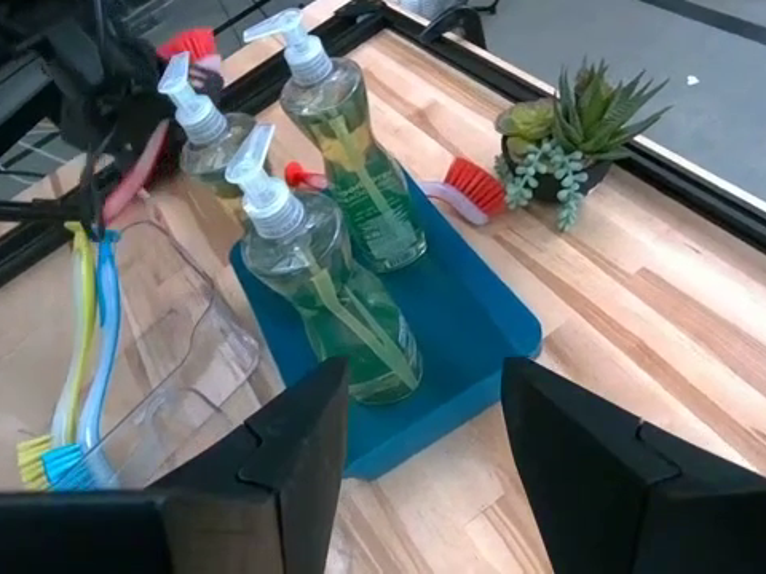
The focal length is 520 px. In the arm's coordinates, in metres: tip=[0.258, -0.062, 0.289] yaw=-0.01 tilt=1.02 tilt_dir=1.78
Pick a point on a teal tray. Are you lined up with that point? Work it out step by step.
Teal tray: at (474, 326)
Spot straight below the gripper: (549, 563)
Gap right in the image ≈ -0.030 m
Gap up in the image ≈ 0.184 m
Image right, in the arm's axes = (cos(yaw), sin(yaw)) = (cos(-0.01), sin(-0.01)) = (1.000, -0.010)
Image up, in the arm's axes = (-sin(yaw), cos(yaw)) = (0.010, 1.000)
Move = gap right × image right + gap up × image up = -0.030 × (1.000, -0.010) + 0.184 × (0.010, 1.000) = (-0.028, 0.184) m
Goal = tip + move = (0.258, -0.062) + (-0.028, 0.184) = (0.230, 0.122) m
Distance to move = √((-0.028)² + 0.184²) = 0.186 m
Lined up (within 0.02 m)? 0.186 ≥ 0.02, so no
